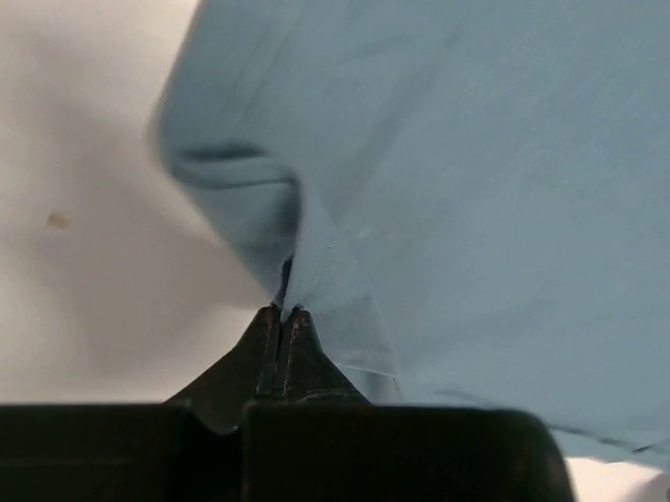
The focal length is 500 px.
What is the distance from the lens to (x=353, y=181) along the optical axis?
0.171 metres

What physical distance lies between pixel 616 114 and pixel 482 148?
53 millimetres

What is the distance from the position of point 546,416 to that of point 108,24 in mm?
276

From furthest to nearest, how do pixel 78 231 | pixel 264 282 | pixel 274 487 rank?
pixel 264 282
pixel 78 231
pixel 274 487

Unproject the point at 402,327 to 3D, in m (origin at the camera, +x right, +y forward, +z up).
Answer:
(0.029, 0.215, -0.033)

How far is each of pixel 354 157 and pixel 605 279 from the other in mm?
143

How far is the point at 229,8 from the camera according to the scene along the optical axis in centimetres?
13.2

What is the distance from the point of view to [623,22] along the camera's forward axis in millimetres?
169

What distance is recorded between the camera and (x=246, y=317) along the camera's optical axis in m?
0.183

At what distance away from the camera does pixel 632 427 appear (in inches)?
12.06

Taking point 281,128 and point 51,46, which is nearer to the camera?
point 51,46

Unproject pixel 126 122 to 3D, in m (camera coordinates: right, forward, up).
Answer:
(-0.059, 0.138, 0.036)

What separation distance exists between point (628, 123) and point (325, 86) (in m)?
0.119

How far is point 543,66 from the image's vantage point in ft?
0.557

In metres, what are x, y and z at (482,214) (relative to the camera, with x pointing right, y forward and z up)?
(0.056, 0.195, 0.014)

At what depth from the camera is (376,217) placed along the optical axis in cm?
18.1

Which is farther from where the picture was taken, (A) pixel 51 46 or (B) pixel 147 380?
(B) pixel 147 380

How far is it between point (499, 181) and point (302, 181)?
0.076 m

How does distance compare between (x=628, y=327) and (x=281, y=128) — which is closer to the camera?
(x=281, y=128)

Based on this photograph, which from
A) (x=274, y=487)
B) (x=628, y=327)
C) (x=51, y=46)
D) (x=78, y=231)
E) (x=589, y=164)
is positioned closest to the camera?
(x=274, y=487)

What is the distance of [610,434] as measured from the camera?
304mm

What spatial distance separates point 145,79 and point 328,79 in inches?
2.07

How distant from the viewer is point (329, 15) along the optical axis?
0.465 feet
